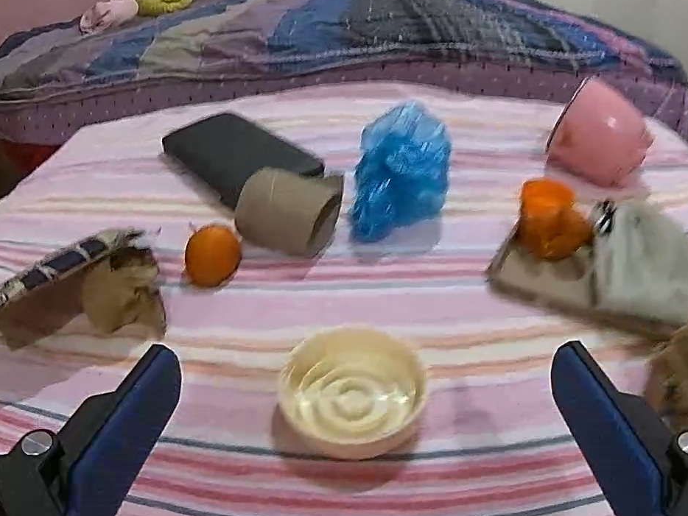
### if the fingers only open to 4cm, is the blue plastic bag at pixel (400, 173) too wide for them? Return JSON.
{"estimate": true}

### in terms of distance from the camera, is the pink striped bed cover at pixel (363, 503) farther or closer than the black case at pixel (238, 154)? Return JSON.
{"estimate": "closer"}

### Measured against the black case at pixel (238, 154), does the cream round lid sit left or right in the frame? Return JSON.
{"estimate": "right"}

### In the image, going from the cream round lid to the cardboard tube, is the direction up or down? Return JSON.
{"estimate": "up"}

### Relative to the camera, is the cream round lid closer or farther than the black case at pixel (238, 154)? Return JSON.
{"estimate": "closer"}

### Locate the pink striped bed cover at pixel (363, 503) first; is the black case at pixel (238, 154) on its left or right side in the image? Return JSON.
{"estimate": "left"}

